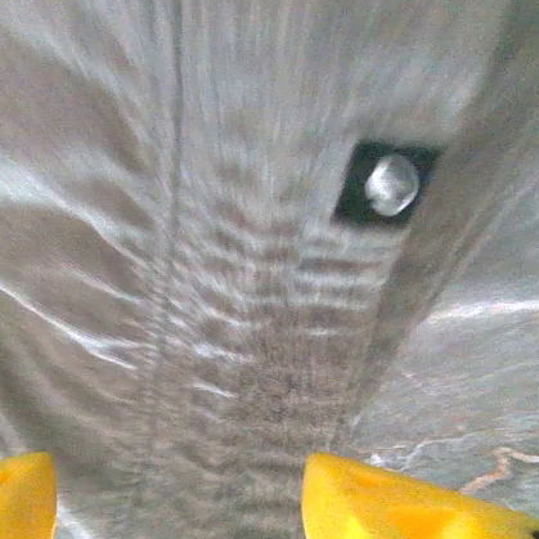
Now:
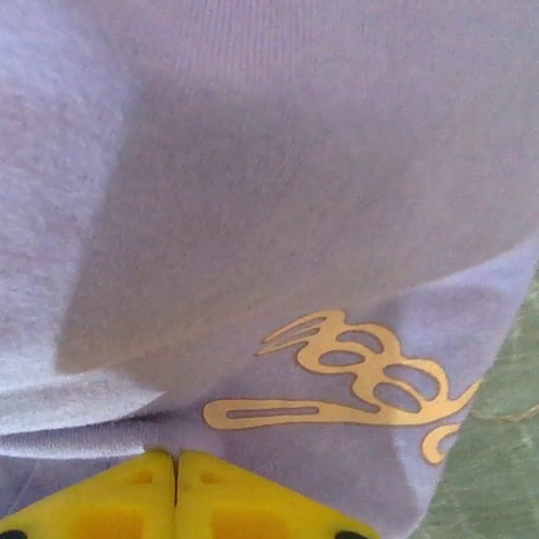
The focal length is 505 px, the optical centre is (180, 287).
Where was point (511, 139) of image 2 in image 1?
out of view
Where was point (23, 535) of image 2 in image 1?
on the gripper
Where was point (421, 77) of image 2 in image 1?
out of view
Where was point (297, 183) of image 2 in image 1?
out of view
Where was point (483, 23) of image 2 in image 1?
out of view
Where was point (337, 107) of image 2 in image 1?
out of view
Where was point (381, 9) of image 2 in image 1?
out of view
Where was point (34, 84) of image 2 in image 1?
out of view
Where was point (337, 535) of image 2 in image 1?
on the gripper
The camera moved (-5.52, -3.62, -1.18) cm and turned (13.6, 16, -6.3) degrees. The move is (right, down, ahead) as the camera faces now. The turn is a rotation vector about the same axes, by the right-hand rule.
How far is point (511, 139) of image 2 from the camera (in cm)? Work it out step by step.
Same point in image 1: out of view, so can't triangulate
Depth by eye ~ 11.8 cm
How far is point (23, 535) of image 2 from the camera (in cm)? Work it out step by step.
Same point in image 1: it moves with the camera, so can't triangulate
Depth by eye ~ 6.3 cm
